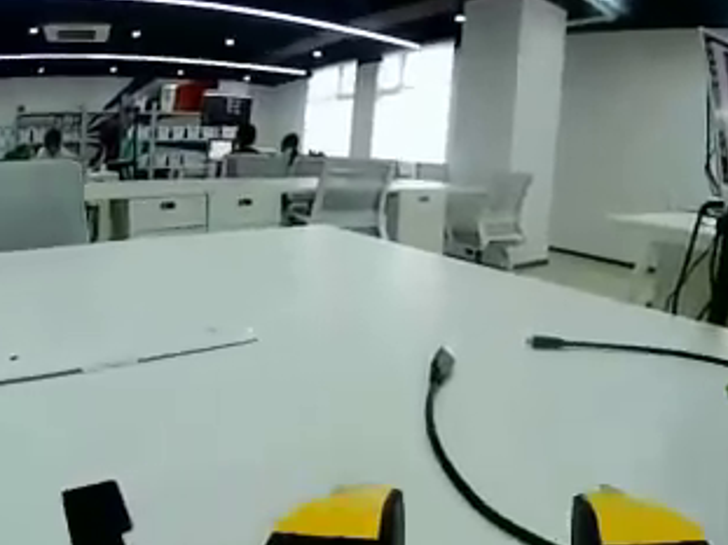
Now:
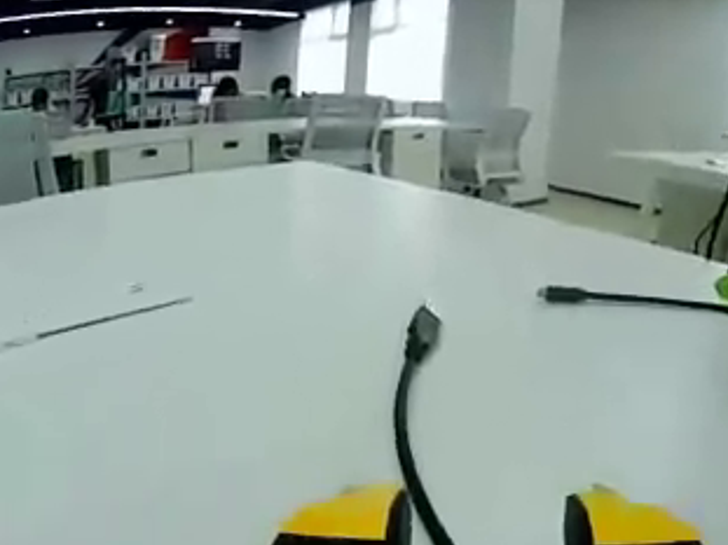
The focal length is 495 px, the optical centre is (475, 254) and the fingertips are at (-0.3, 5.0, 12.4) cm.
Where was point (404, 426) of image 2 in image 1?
[435, 432]
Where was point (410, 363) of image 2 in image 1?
[434, 387]
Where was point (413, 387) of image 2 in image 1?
[436, 405]
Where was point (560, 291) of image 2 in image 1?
[544, 340]
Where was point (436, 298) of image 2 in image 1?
[451, 342]
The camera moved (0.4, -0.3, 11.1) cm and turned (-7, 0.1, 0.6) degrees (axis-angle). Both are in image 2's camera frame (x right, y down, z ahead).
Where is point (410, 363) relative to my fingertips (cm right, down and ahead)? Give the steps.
Match in image 1: (434, 387)
Lens distortion: too large to triangulate
Estimated depth: about 25.1 cm
Right of the camera: about -3.3 cm
Down from the camera: about 5.7 cm
From the fingertips = (right, down, depth) - fingertips = (-3.3, 5.7, 25.1) - (-0.3, 5.0, 12.4) = (-3.0, 0.7, 12.7) cm
Would closing now pinch that exact spot? no
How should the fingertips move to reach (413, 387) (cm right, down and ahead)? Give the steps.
Match in image 1: (436, 405)
Lens distortion: small
Without the rotation = (436, 405) rotated by (7, -0.1, -0.6) degrees = (437, 341)
Disparity in y = 341 - 387 = -46 px
Pixels from centre = 341 - 254 = 87 px
Depth = (focal length * move down - pixels from centre * move ahead) / disparity = (495 * (-0.3) - 87 * 11.1) / (-46) = (-148.5 - 965.7) / (-46) = -1114.2 / (-46) = 24.2 cm
Right of the camera: about -3.1 cm
Down from the camera: about 6.7 cm
From the fingertips = (right, down, depth) - fingertips = (-3.1, 6.7, 24.2) - (-0.3, 5.0, 12.4) = (-2.8, 1.7, 11.8) cm
Would closing now pinch that exact spot? no
